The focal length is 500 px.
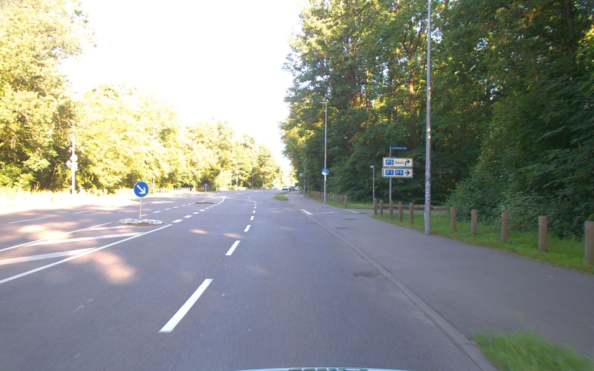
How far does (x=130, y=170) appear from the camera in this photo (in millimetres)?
56377

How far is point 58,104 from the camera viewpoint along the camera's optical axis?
123 ft

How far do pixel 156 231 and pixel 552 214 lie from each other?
1196 centimetres

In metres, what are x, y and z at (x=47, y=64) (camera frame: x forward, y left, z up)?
(35.03, 17.86, 7.92)

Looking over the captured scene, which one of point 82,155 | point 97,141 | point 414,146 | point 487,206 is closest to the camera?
point 487,206

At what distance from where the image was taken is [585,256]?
968cm

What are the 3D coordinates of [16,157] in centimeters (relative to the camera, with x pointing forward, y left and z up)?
(3960, 2260, 192)

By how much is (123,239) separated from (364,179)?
1207 inches

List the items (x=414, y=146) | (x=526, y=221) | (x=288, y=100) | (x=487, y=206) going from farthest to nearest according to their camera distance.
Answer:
(x=288, y=100) > (x=414, y=146) > (x=487, y=206) > (x=526, y=221)

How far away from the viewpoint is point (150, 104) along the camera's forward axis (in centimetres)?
7086

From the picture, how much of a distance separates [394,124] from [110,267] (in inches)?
1218

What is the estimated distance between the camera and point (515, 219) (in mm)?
13097

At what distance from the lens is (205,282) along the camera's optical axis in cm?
825

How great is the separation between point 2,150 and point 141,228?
27791 millimetres

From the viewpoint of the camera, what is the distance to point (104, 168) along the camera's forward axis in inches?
1886

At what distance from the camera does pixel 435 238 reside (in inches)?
590

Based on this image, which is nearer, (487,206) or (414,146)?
(487,206)

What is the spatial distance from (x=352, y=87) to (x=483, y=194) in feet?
87.9

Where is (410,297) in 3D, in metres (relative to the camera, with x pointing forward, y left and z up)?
(7.20, -1.56, -1.58)

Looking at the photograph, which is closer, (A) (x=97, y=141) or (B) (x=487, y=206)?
(B) (x=487, y=206)

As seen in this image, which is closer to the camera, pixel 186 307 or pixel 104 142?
pixel 186 307

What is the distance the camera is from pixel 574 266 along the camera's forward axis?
9.40m

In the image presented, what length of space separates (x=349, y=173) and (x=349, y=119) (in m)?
4.92
